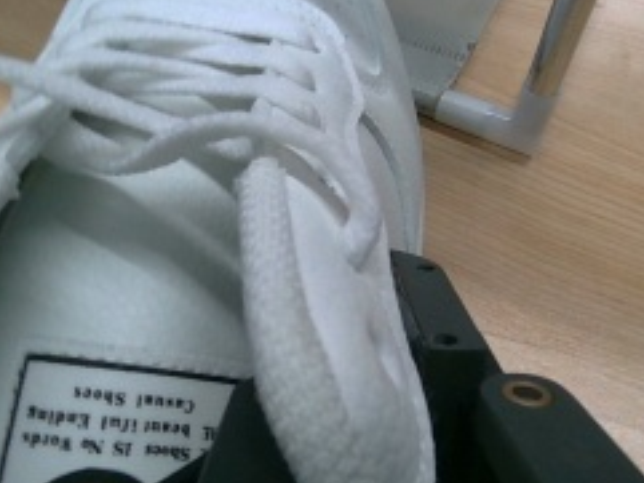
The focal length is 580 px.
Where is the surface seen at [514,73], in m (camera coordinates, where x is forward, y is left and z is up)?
(0.215, -0.070, 0.061)

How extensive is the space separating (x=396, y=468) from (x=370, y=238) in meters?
0.034

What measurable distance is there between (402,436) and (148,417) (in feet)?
0.136

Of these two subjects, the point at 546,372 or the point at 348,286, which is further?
the point at 546,372

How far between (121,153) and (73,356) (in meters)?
0.034

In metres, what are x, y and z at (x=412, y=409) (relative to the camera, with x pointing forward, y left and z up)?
(0.073, -0.012, -0.022)

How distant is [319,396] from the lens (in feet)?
0.208

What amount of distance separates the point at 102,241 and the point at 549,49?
13.3 cm

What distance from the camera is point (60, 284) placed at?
93mm

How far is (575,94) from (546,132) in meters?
0.021

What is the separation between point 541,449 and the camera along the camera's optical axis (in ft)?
0.205

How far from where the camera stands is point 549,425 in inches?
2.63

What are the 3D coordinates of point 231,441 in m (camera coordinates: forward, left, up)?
(0.067, 0.011, -0.024)

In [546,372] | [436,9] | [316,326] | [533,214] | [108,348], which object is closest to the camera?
[316,326]

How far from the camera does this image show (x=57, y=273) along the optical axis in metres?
0.094

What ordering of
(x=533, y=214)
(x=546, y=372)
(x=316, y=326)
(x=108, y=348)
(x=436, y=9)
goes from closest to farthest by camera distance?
(x=316, y=326)
(x=108, y=348)
(x=546, y=372)
(x=533, y=214)
(x=436, y=9)

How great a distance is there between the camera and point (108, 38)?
11.3 centimetres

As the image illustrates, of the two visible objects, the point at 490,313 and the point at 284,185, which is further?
the point at 490,313

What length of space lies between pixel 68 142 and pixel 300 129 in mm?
39

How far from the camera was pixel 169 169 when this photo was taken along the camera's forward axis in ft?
0.324

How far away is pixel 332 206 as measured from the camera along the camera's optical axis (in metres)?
0.089

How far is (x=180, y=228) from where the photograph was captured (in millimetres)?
98

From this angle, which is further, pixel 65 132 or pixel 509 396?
pixel 65 132
